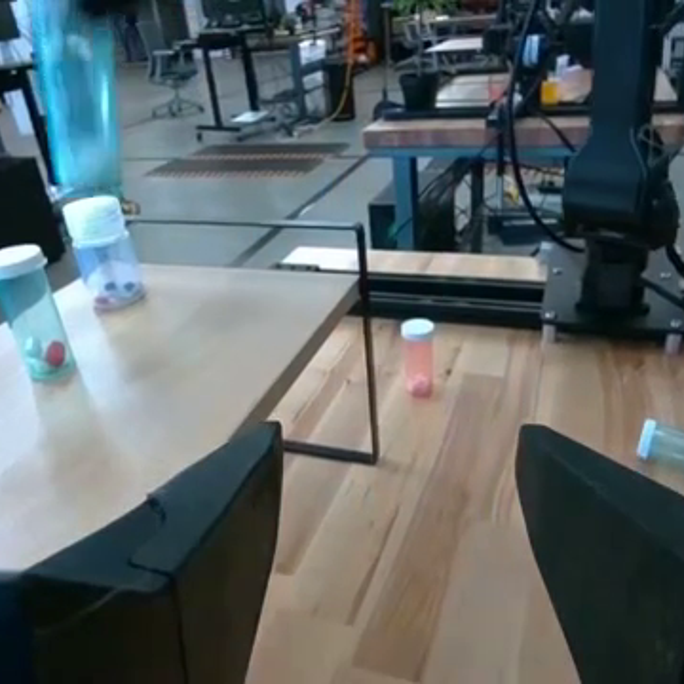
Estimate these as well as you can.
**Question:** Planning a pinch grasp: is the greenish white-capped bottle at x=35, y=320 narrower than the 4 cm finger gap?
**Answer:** Yes

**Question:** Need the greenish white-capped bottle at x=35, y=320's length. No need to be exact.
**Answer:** 7 cm

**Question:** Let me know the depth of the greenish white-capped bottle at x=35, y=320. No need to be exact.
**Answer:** 29 cm

